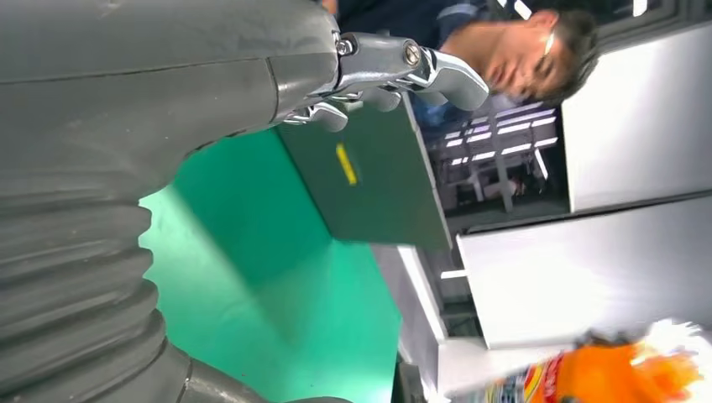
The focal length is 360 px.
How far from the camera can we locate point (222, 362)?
0.41 m

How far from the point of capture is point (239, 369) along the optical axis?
0.43m
